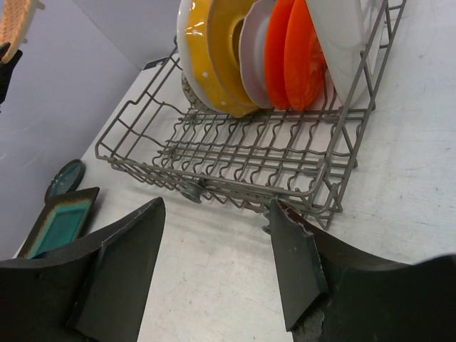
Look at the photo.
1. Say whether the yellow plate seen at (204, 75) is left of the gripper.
yep
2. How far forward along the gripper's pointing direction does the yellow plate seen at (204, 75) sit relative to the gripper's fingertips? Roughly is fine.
~24 centimeters
